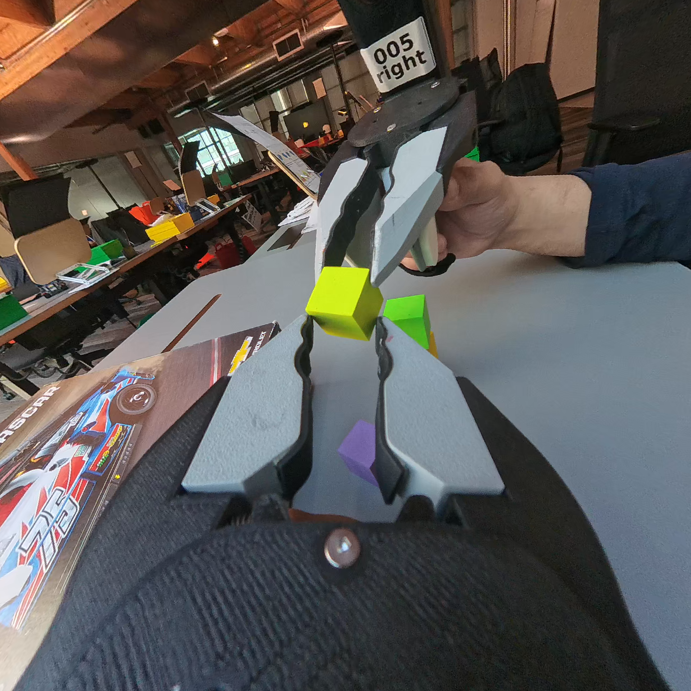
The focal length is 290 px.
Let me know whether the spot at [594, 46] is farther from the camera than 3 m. yep
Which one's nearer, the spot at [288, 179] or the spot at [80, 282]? spot at [80, 282]
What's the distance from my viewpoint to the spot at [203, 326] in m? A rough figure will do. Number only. 0.48
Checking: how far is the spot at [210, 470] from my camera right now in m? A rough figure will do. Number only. 0.07
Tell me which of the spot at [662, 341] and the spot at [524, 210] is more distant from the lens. spot at [524, 210]
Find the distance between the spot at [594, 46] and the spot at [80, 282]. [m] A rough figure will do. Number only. 6.83
